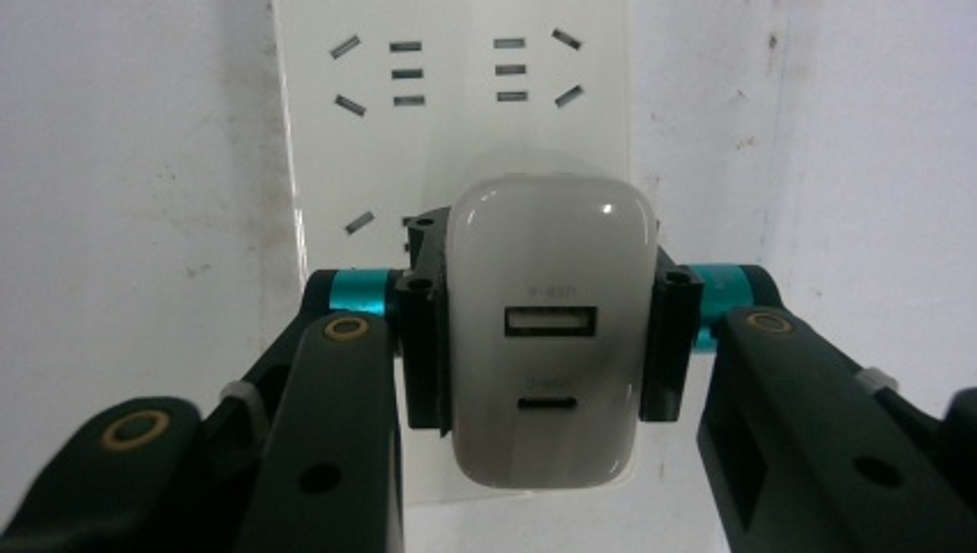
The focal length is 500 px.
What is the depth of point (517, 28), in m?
0.12
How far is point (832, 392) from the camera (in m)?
0.06
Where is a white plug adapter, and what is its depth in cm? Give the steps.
Location: (551, 250)
Opposite edges: (450, 330), (646, 330)
Span in the image = 646 - 450 = 196 px
Real span ≈ 3.4 cm
Depth = focal length · real span / span in the image = 500 · 3.4 / 196 = 8.7 cm
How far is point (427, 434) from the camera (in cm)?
11.9
